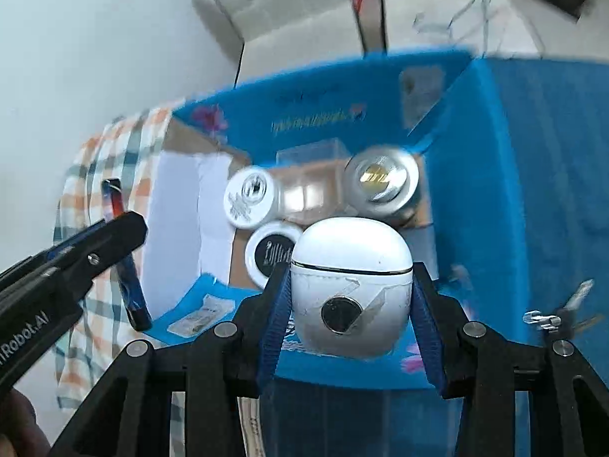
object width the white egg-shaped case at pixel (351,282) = 41 millimetres
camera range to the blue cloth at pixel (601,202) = 237 millimetres
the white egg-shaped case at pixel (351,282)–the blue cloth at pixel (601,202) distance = 296 millimetres
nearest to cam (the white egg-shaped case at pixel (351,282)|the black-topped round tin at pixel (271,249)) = The white egg-shaped case
